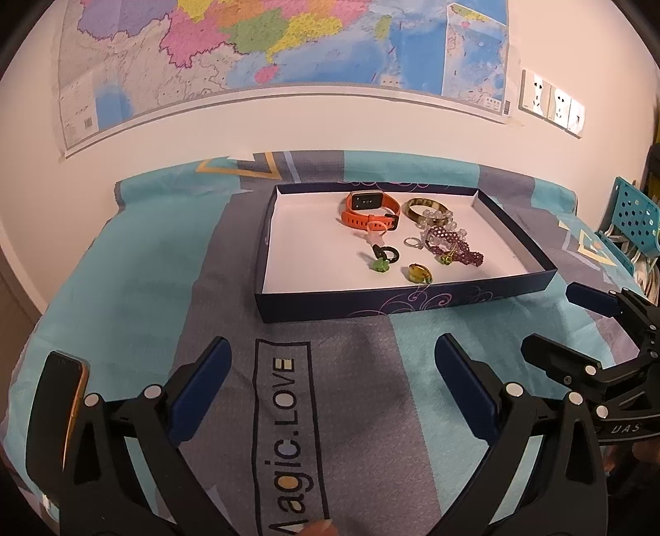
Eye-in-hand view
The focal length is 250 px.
The surface at column 505, row 167 is less than 17 cm from camera, true? (Y/N) Answer: N
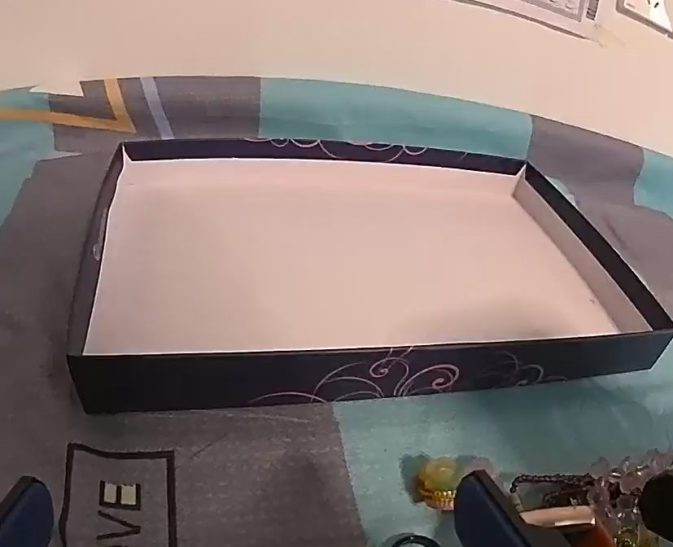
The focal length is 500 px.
The surface at column 269, row 273 is less than 20 cm from camera, true? (Y/N) Answer: N
